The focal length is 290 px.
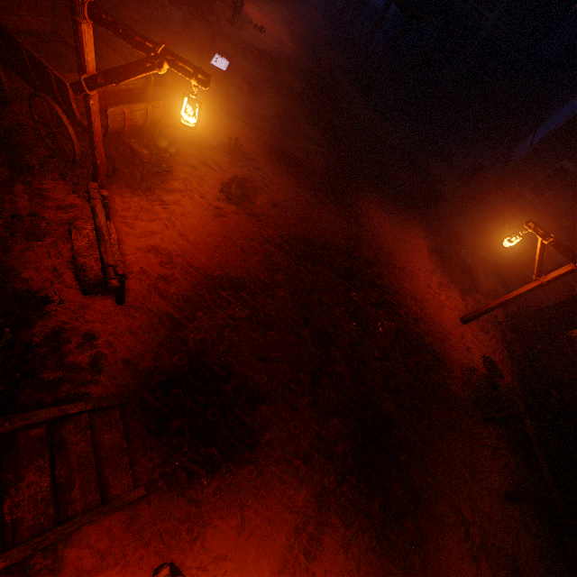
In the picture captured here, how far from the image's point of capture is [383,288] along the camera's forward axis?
782 centimetres

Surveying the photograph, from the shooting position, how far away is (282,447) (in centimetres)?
464

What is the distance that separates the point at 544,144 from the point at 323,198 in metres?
11.2

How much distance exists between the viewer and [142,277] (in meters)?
5.09

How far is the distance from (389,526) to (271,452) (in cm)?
234

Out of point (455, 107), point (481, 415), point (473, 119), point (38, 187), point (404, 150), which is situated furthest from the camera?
point (455, 107)

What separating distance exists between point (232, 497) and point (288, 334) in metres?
2.76

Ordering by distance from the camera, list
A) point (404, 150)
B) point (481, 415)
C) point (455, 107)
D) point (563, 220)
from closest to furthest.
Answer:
point (481, 415) → point (563, 220) → point (404, 150) → point (455, 107)

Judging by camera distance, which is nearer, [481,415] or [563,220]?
[481,415]

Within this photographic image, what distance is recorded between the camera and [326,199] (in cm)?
888

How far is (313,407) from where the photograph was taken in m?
5.21

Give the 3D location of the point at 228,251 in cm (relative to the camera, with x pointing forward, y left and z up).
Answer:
(621, 129, 79)

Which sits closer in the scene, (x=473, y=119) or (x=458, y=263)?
(x=458, y=263)

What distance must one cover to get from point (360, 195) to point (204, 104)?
18.5 feet

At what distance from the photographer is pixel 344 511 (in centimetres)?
454

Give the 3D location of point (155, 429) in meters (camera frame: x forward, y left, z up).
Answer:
(4.05, 1.87, -1.98)

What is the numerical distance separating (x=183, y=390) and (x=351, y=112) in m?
14.2

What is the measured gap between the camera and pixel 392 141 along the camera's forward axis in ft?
45.8

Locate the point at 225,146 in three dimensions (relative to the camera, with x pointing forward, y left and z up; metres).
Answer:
(8.09, 1.76, 3.98)

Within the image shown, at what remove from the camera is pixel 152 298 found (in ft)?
16.3

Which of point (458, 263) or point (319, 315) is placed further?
point (458, 263)

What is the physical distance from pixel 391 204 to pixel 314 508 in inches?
375

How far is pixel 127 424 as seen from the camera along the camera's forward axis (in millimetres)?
3945
